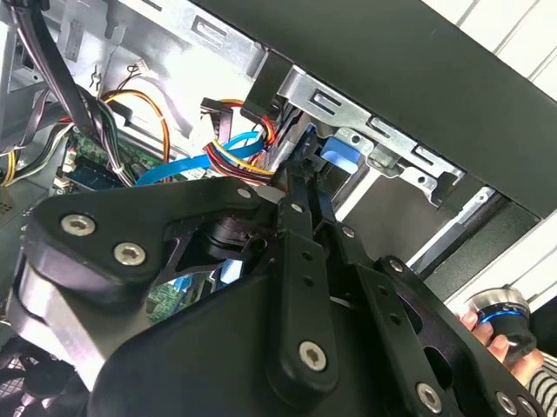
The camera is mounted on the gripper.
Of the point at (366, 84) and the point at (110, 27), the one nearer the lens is the point at (366, 84).
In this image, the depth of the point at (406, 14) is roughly 10.7 cm.
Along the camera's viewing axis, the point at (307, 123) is 15.7 cm out.
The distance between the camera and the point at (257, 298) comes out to 7.9 cm.
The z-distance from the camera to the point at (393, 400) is 6.5 cm.
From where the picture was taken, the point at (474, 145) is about 12.8 cm away.
